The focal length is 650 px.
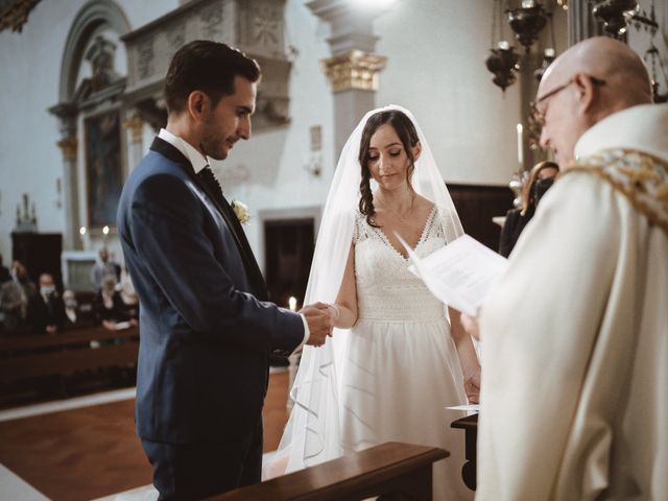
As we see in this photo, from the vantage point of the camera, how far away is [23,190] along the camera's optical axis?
16078 millimetres

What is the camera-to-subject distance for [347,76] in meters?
7.42

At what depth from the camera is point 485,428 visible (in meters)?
1.31

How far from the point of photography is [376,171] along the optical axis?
8.82 ft

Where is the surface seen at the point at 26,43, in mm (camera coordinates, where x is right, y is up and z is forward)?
(-7305, 4924, 15367)

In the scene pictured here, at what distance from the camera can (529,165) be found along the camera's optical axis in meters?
9.05

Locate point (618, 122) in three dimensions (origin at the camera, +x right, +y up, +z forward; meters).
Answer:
(0.57, 0.26, 1.29)

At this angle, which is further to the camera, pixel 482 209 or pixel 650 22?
pixel 482 209

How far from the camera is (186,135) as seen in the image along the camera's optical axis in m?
1.91

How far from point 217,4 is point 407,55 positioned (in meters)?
2.45

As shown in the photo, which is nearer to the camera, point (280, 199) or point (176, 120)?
point (176, 120)

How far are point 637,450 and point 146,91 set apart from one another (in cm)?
931

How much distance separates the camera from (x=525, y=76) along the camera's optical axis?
8.98m

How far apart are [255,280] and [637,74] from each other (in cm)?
118

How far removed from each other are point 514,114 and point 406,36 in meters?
2.06

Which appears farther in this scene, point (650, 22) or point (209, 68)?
point (650, 22)

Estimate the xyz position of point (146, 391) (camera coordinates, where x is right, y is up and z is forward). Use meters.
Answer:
(-0.52, -0.39, 1.79)

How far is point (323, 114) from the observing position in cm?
788

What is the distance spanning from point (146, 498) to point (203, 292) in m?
2.48

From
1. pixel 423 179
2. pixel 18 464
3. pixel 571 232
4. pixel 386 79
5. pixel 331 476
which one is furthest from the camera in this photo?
pixel 386 79

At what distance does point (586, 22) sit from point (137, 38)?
25.3 feet

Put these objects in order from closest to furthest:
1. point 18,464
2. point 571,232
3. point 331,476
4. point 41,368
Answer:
point 571,232 < point 331,476 < point 18,464 < point 41,368

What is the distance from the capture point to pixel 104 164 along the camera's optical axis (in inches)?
500
